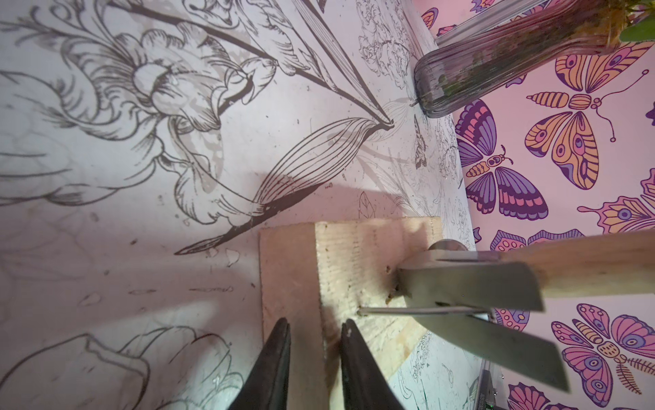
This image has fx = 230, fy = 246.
Distance from the fingertips to the block at pixel (354, 248): 0.038 meters.
